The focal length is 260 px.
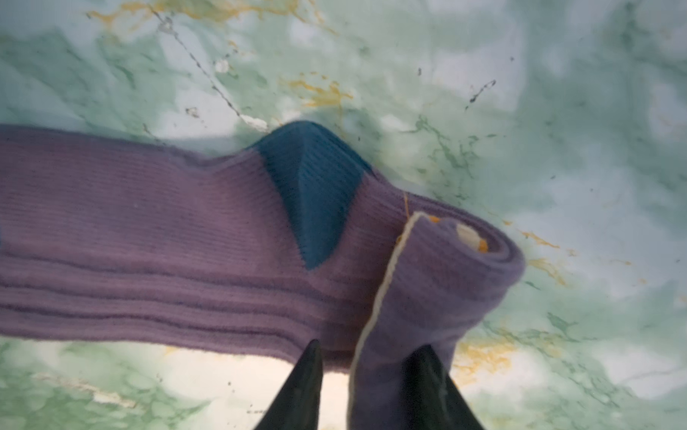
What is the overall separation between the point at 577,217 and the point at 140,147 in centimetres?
18.3

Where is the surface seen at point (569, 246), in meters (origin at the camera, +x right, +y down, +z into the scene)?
(0.101, 0.013, 0.106)

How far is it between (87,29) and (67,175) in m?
0.050

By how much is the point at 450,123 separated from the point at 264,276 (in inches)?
3.80

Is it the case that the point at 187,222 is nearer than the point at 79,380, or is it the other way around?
the point at 187,222

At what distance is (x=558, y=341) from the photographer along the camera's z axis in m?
0.115

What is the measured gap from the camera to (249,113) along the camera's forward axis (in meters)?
0.102

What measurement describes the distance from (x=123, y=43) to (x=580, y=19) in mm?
172

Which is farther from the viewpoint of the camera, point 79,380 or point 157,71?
point 79,380

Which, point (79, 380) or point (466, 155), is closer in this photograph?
point (466, 155)

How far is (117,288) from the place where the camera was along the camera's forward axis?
0.368 feet

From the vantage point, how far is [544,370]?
0.119 meters

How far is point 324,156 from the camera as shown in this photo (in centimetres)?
9.9

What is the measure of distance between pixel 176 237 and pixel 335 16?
101 millimetres

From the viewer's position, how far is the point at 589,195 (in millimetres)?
101

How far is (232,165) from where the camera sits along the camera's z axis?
0.329ft

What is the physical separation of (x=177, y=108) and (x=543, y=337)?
185 millimetres

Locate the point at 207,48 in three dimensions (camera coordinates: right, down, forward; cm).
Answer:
(-5.0, -5.8, 9.8)

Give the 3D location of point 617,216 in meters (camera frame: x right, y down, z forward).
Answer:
(0.122, 0.001, 0.102)

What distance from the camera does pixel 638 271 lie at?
0.106 m

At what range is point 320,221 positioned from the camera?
10.4cm
